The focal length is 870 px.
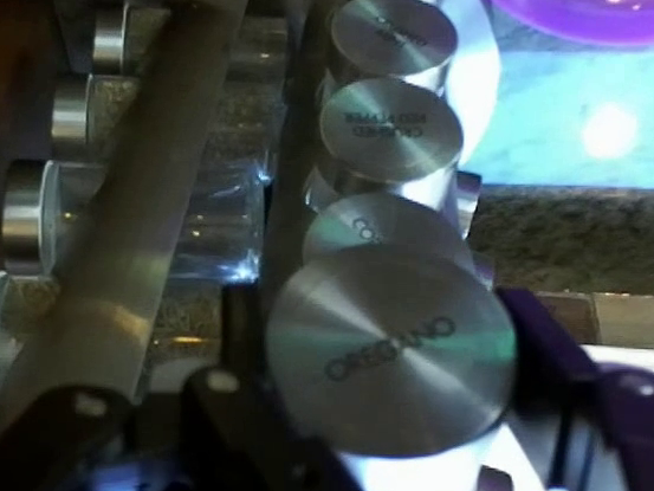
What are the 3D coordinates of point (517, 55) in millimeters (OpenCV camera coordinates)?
(94, -96, 454)

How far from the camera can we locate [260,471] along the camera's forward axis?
9.7cm

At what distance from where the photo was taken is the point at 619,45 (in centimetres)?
41.9

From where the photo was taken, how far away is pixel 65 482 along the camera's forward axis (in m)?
0.098

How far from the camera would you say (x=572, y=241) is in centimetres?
53.4

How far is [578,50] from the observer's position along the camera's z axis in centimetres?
44.9

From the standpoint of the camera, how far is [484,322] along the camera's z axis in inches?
6.02

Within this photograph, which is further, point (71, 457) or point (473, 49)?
point (473, 49)

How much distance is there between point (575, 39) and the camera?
418 mm

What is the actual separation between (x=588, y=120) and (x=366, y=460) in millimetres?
377

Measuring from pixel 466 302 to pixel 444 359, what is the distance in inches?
0.48

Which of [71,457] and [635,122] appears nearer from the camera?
[71,457]

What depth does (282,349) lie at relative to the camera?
146 millimetres

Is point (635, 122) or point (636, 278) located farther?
point (636, 278)

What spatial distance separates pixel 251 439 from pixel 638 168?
433 millimetres

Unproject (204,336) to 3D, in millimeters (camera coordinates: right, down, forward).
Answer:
(-32, 24, 225)

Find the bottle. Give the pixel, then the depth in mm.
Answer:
(392, 351), 147 mm

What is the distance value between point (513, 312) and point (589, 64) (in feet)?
1.072
